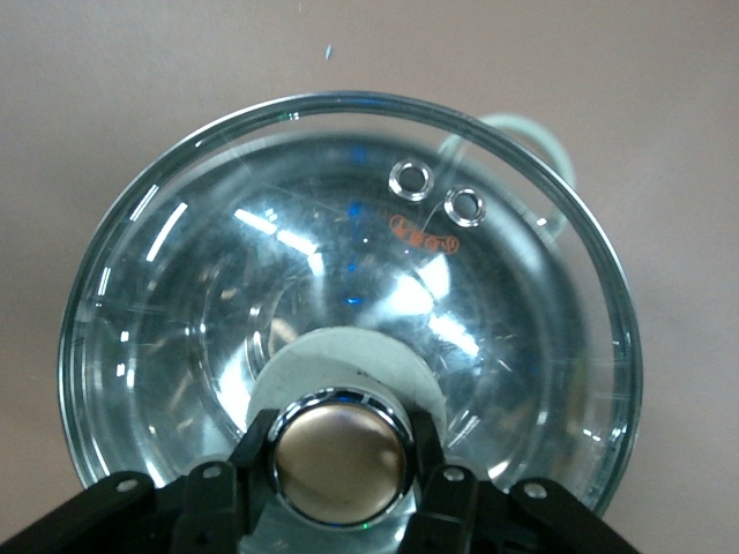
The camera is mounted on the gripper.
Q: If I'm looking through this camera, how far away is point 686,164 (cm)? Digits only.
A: 33.0
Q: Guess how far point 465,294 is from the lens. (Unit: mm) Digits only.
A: 217
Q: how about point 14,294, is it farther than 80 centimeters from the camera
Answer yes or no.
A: no
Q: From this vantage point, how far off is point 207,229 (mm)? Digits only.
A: 206
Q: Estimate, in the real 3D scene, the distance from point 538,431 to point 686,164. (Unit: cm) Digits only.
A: 25.1
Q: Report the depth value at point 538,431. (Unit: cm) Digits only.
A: 21.2
